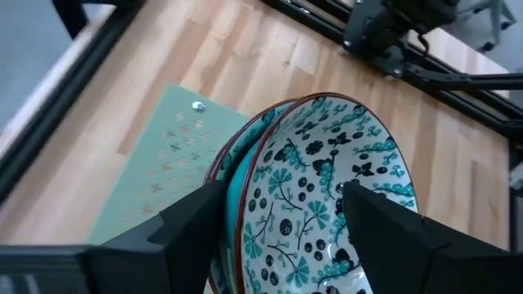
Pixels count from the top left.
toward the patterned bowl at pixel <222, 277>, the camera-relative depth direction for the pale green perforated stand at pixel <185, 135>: closer
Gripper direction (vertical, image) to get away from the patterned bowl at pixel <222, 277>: up.
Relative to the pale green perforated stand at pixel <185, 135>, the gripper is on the right.
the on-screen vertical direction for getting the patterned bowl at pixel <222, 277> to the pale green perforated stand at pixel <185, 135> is up
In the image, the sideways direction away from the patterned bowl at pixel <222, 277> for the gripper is right.
